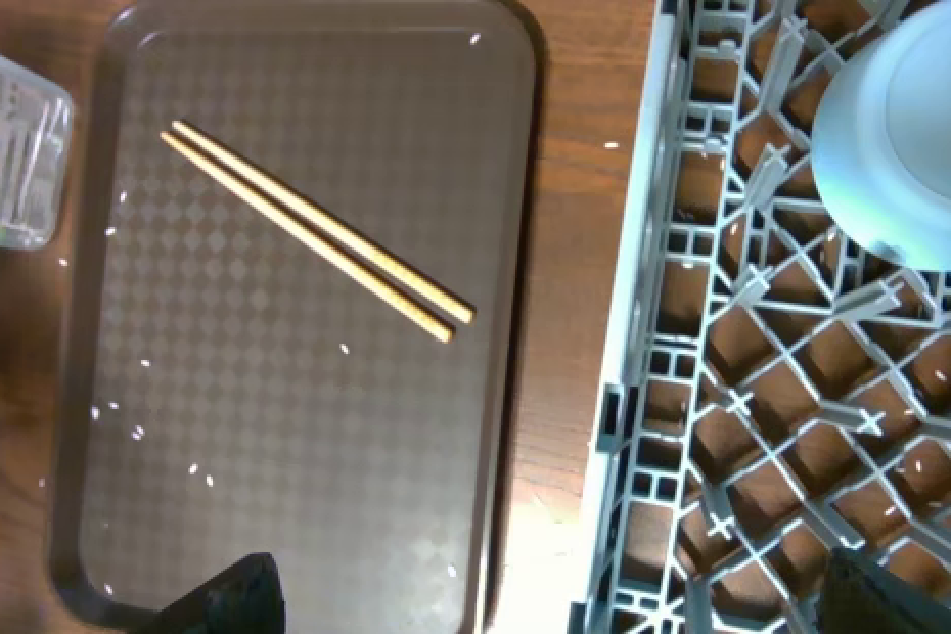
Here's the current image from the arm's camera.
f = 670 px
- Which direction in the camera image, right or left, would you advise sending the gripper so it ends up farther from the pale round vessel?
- Left.
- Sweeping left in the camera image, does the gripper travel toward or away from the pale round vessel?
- Away from.
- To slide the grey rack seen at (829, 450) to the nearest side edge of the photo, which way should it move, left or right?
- Right.
